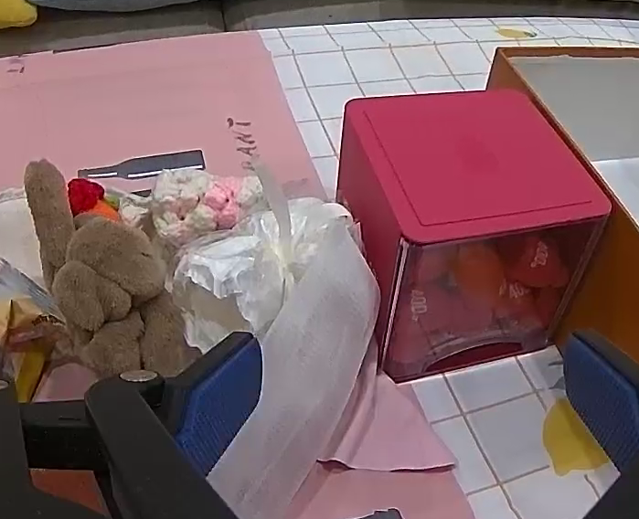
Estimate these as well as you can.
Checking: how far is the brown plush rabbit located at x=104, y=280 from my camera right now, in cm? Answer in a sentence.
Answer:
The brown plush rabbit located at x=104, y=280 appears at a camera distance of 29.1cm.
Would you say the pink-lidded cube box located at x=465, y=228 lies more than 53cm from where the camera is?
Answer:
no
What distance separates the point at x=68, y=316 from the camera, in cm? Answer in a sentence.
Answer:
The estimated depth of the point at x=68, y=316 from the camera is 29.1cm.
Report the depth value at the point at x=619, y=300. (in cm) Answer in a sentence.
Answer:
Relative to the camera, the point at x=619, y=300 sits at a depth of 34.0cm.
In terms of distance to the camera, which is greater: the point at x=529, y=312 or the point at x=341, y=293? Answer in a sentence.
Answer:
Depth comparison of the point at x=529, y=312 and the point at x=341, y=293: the farther is the point at x=529, y=312.
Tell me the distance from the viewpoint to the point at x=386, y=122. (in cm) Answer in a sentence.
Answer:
By my estimate, the point at x=386, y=122 is 36.7cm from the camera.
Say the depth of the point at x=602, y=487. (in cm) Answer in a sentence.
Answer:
Seen from the camera, the point at x=602, y=487 lies at a depth of 34.5cm.
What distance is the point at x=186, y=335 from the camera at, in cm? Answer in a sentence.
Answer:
Relative to the camera, the point at x=186, y=335 sits at a depth of 32.6cm.
